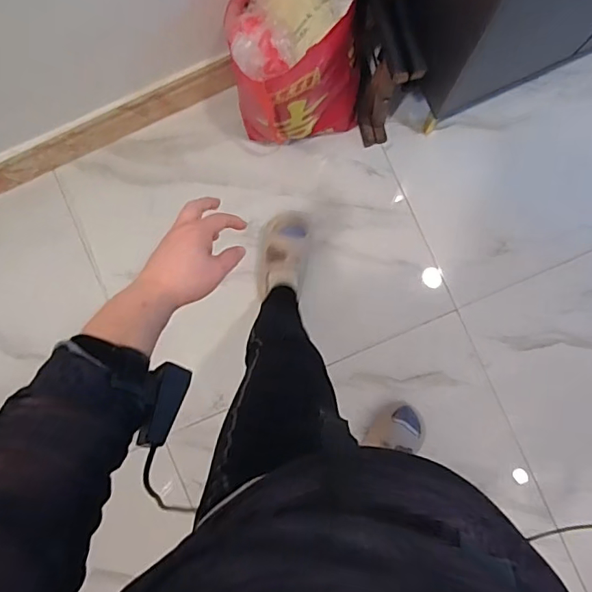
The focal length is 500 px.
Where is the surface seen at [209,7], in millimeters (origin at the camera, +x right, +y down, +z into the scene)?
(-210, -703, 1188)

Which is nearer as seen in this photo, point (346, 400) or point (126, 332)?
point (126, 332)

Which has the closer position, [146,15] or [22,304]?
[146,15]

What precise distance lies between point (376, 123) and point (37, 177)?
0.901 metres

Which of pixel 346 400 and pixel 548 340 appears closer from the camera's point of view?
pixel 346 400

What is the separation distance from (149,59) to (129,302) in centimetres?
100.0

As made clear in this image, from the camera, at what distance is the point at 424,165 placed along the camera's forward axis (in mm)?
1309

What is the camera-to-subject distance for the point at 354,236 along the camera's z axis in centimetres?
131.4

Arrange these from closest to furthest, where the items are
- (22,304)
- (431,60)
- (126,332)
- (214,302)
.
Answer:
(126,332) → (431,60) → (214,302) → (22,304)

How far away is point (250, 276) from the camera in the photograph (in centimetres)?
129.1

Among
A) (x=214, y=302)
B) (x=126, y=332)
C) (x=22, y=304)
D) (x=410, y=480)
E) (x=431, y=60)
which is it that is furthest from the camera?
(x=22, y=304)

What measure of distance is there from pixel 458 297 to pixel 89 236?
39.88 inches

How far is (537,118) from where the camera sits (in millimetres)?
1304

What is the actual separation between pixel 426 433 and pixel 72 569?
109.3cm

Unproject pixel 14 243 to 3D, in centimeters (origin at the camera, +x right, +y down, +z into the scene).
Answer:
(-78.4, -14.8, 139.4)

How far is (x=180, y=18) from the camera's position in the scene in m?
1.180

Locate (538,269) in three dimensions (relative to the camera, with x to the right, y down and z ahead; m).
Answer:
(0.631, -0.068, 1.274)

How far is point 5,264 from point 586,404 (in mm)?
1612

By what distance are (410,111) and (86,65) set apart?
0.800 meters

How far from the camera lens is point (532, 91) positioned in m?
1.281

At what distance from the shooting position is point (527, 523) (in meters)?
1.251

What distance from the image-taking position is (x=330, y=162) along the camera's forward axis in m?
1.284

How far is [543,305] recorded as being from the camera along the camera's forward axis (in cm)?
127.7
